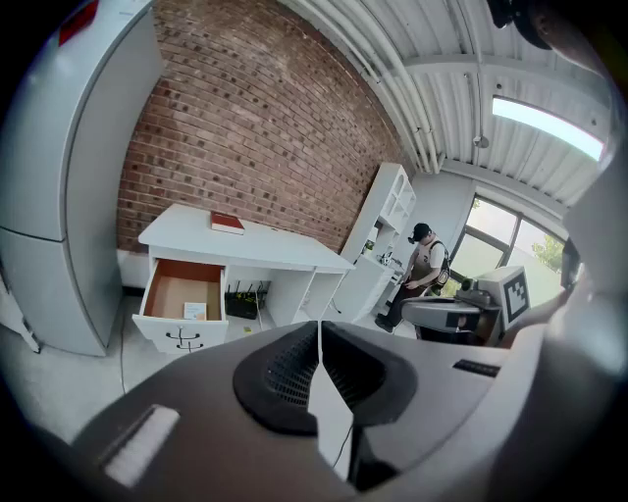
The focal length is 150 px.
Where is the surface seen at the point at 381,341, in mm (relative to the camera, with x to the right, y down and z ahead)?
(33, 48, 68)

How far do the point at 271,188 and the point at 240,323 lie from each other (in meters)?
1.113

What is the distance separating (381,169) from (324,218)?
1002mm

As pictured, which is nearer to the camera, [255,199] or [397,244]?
[255,199]

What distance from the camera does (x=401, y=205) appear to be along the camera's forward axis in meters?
1.892

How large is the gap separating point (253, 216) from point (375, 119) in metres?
1.765

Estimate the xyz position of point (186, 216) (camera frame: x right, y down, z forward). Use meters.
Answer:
(-0.705, -0.186, 0.634)

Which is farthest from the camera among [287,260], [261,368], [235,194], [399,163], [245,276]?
[399,163]

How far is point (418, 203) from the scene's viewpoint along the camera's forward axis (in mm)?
2330

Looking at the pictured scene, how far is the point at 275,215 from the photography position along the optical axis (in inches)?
47.98

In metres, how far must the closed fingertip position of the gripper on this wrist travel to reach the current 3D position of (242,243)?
0.663

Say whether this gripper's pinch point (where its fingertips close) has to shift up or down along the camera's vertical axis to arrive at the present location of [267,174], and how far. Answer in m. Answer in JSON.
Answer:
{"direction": "up", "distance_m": 0.638}

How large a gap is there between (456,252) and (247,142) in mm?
3033

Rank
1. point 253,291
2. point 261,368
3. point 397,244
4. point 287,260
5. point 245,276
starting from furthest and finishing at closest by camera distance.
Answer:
point 397,244 > point 253,291 > point 245,276 > point 287,260 > point 261,368

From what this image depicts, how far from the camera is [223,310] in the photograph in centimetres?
50.6

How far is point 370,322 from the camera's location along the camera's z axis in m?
1.837

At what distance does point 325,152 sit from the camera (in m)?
1.219

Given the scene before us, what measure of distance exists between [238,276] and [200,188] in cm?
72.5

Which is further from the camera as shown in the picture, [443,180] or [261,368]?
[443,180]

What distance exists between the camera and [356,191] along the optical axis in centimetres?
169.4

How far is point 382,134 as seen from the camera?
4.989 feet

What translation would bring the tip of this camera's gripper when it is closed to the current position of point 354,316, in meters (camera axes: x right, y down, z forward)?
(0.420, 0.719, 1.526)

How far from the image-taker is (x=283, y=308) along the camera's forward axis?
1146 mm

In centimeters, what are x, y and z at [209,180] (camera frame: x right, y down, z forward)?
(-72.0, -46.4, 80.2)

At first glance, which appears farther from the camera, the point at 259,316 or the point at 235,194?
the point at 259,316

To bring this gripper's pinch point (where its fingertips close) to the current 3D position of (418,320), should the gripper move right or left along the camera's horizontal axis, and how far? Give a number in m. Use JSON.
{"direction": "right", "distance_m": 0.121}

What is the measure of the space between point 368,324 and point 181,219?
2.111m
